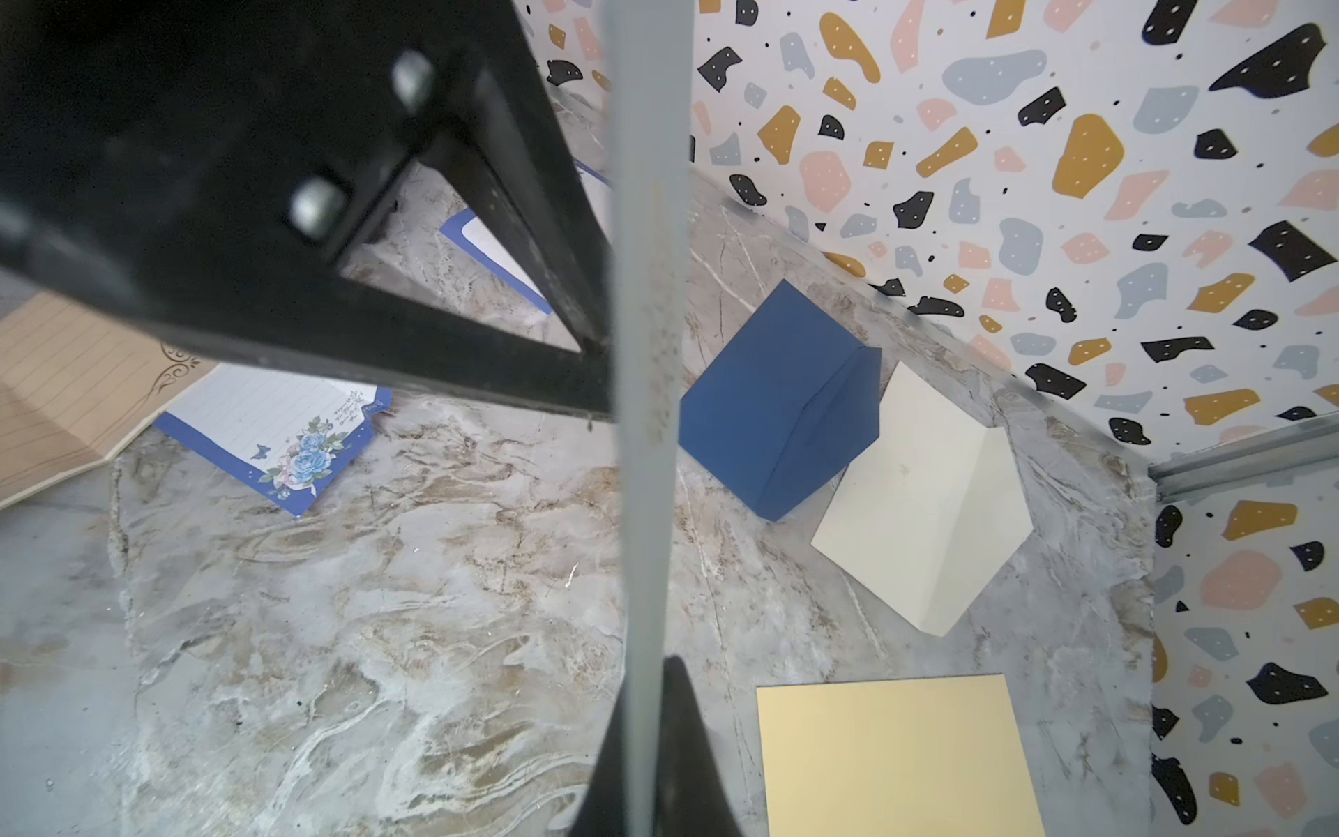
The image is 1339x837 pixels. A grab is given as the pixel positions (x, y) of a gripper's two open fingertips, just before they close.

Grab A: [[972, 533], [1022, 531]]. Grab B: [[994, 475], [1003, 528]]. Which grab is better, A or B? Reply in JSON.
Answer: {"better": "A", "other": "too_narrow"}

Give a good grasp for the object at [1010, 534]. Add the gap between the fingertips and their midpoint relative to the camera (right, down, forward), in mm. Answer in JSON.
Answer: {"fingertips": [[976, 495], [1020, 571]], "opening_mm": 67, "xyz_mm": [303, 97, 420]}

